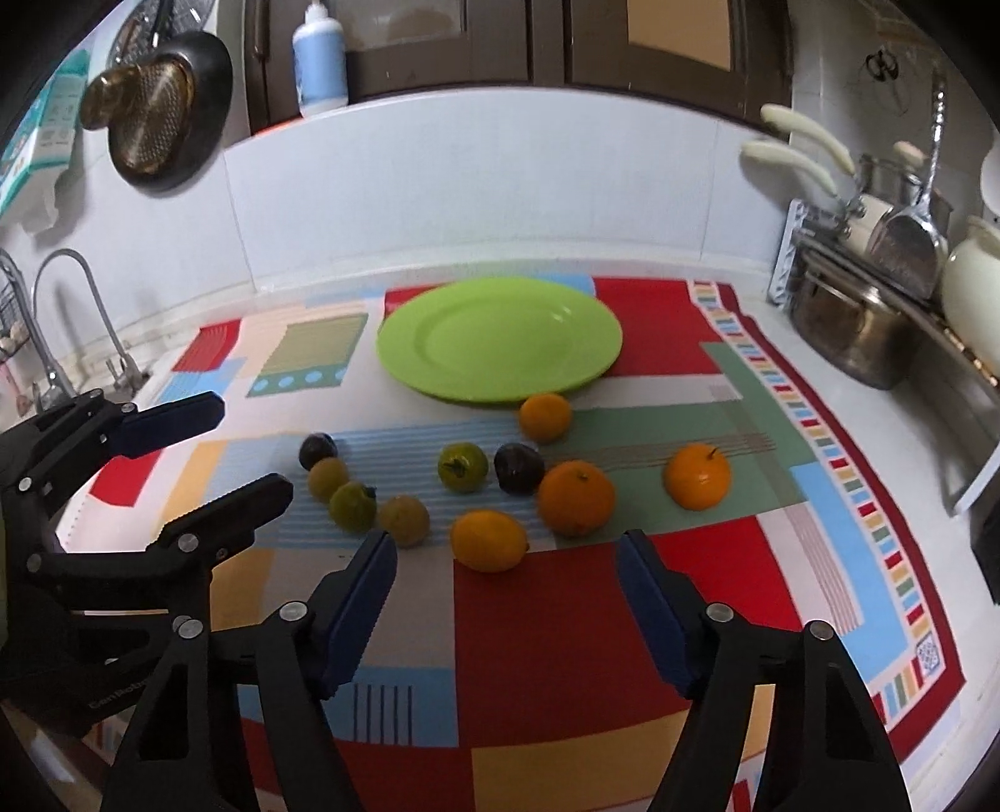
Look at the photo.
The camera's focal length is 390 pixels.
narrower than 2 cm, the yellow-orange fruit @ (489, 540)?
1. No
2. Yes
1.

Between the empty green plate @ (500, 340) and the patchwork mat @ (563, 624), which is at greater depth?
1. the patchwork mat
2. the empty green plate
2.

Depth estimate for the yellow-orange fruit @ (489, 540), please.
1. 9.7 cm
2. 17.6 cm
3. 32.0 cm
2.

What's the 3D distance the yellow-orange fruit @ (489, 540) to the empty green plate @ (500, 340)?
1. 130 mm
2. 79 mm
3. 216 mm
3.

